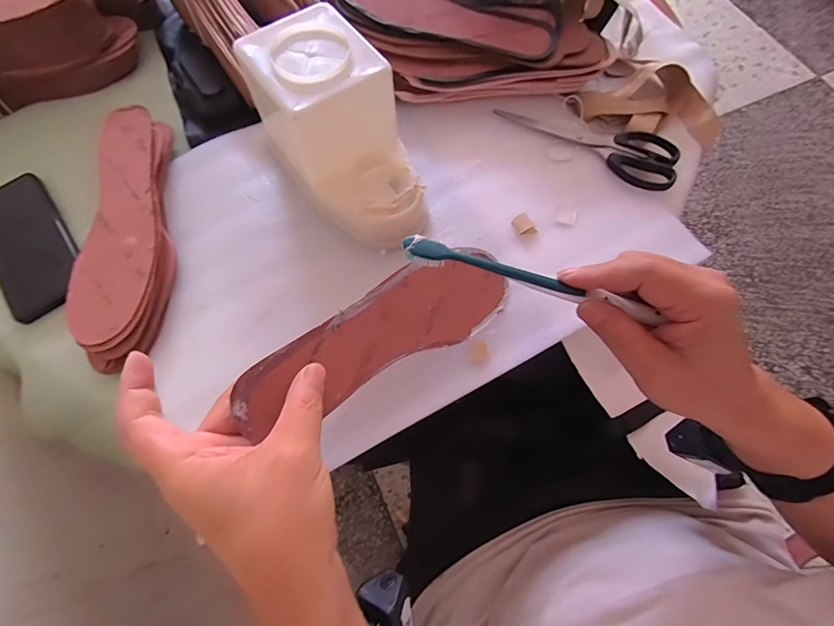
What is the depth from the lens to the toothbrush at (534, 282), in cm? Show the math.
Opposite edges: (401, 243), (661, 316)
True size across the view ≈ 17.7 cm
Apparent size = √((661 − 401)² + (316 − 243)²) = 270 px
Focal length ≈ 410 px
Depth = focal length × true size ÷ apparent size = 410 × 17.7 ÷ 270 = 26.9 cm
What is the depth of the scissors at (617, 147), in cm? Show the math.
Opposite edges: (496, 114), (680, 151)
True size across the view ≈ 21.1 cm
Apparent size = √((680 − 496)² + (151 − 114)²) = 188 px
Depth = focal length × true size ÷ apparent size = 410 × 21.1 ÷ 188 = 46.0 cm
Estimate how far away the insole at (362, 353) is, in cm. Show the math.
Opposite edges: (234, 419), (500, 276)
True size across the view ≈ 22.7 cm
Apparent size = √((500 − 234)² + (419 − 276)²) = 302 px
Depth = focal length × true size ÷ apparent size = 410 × 22.7 ÷ 302 = 30.8 cm
